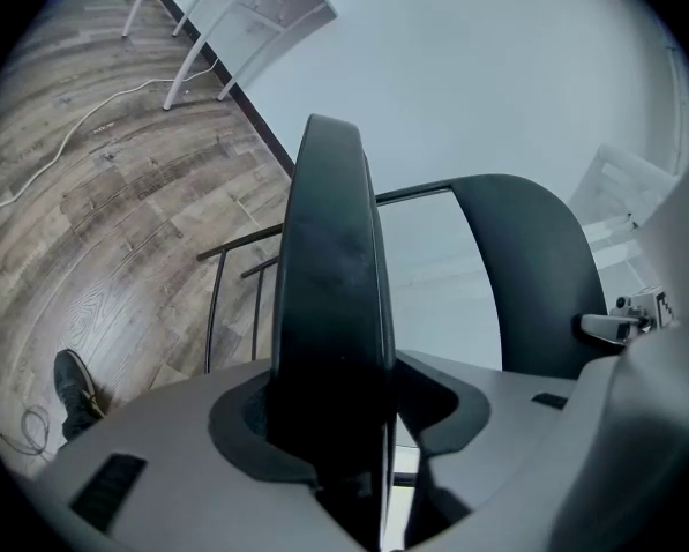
* **the spot at pixel 494,235 z distance from camera:** 7.6 inches.
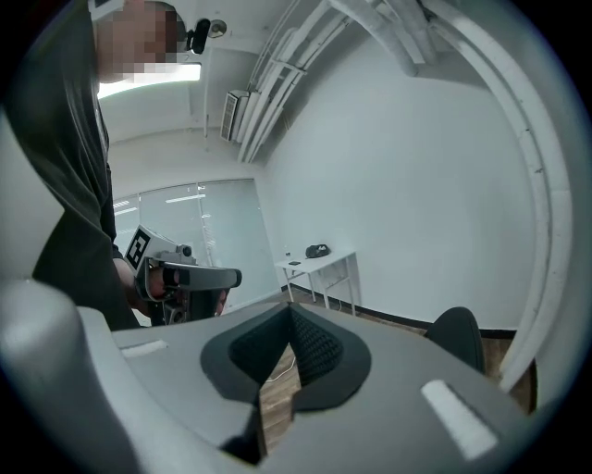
* **the spot at pixel 379,171 z distance from camera:** 39.9 inches.
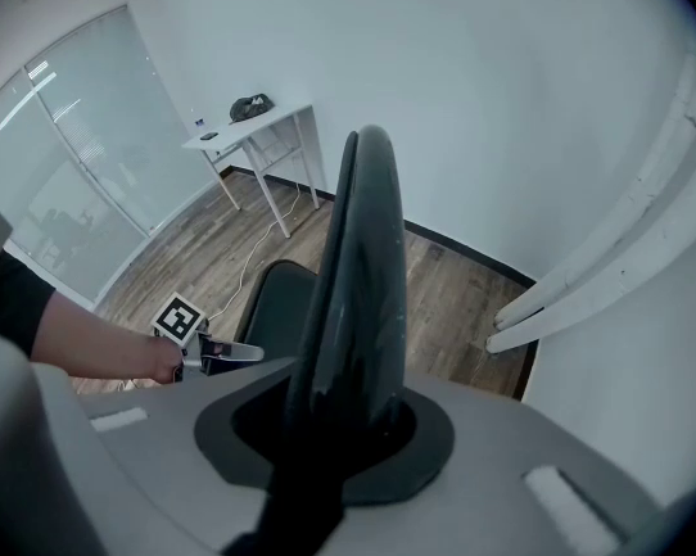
* **the spot at pixel 403,123 z distance from camera:** 29.2 inches.
